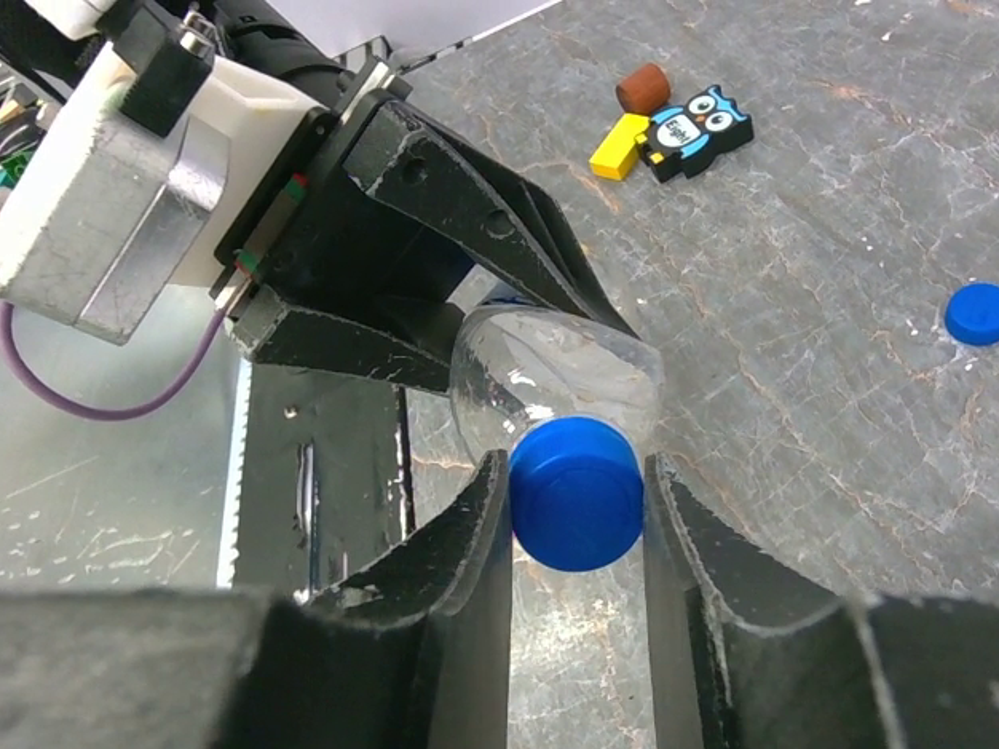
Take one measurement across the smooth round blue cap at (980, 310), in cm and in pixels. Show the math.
Real size ≈ 3.2 cm
Opposite edges: (980, 283), (980, 345)
Apparent size = 345 - 283 = 62 px
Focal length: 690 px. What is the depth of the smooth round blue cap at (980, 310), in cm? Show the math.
Distance from the camera = focal length × real size / apparent size = 690 × 3.2 / 62 = 35.6 cm
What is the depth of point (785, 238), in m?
0.405
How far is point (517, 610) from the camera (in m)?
0.342
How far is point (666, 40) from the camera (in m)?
0.541
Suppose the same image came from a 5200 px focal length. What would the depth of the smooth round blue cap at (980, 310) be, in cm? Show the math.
Distance from the camera = focal length × real size / apparent size = 5200 × 3.2 / 62 = 268.4 cm
